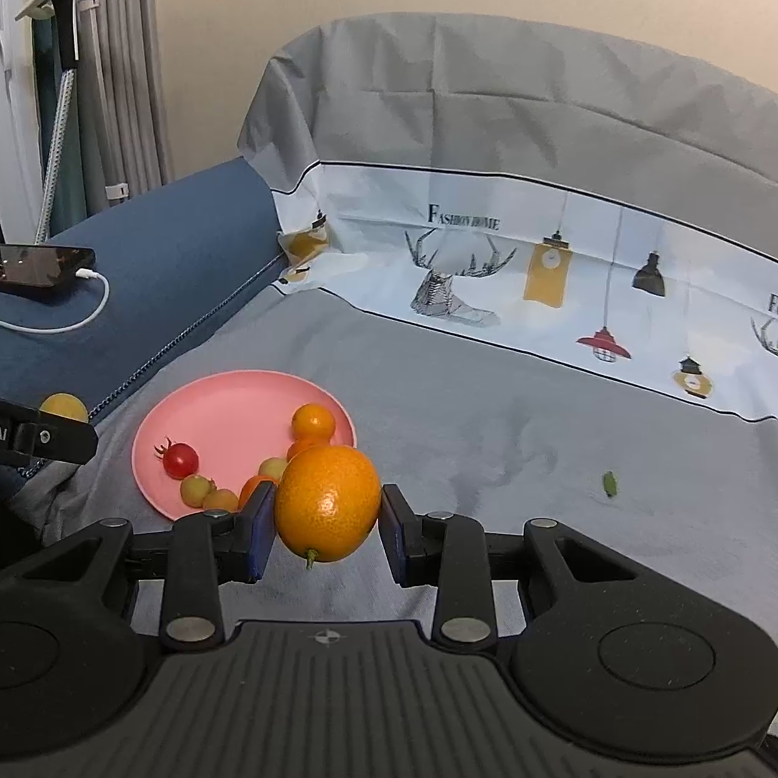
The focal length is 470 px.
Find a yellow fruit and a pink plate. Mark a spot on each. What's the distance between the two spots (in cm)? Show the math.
Yellow fruit: at (328, 497), depth ≈ 12.6 cm
Pink plate: at (234, 418), depth ≈ 44.5 cm
Offset across the image ≈ 9.2 cm
Depth offset = 44.5 - 12.6 = 31.9 cm
Straight-line distance = √(offset across the image² + depth offset²) = √(9.2² + 31.9²) = 33.2 cm
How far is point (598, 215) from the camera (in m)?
0.567
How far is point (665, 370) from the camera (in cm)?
50.4
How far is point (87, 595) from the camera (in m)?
0.061
